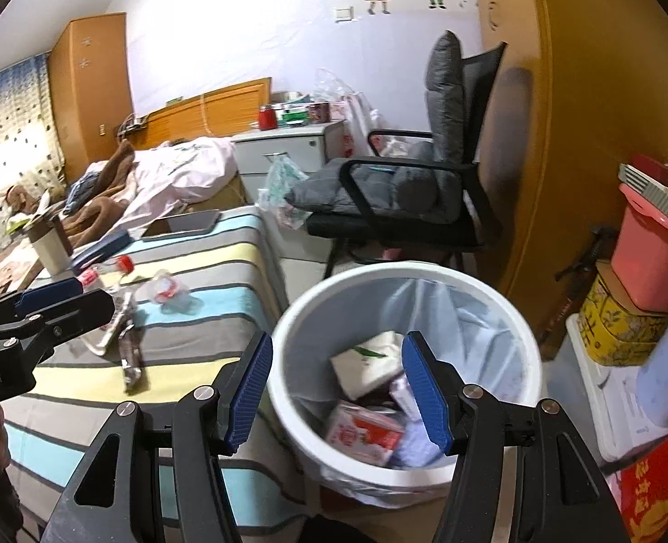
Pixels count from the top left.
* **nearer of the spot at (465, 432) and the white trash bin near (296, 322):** The spot at (465, 432)
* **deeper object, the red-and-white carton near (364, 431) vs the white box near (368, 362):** The white box
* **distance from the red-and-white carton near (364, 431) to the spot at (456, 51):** 62.1 cm
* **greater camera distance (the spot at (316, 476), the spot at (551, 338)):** The spot at (551, 338)
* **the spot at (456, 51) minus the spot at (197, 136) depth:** -104.0 cm
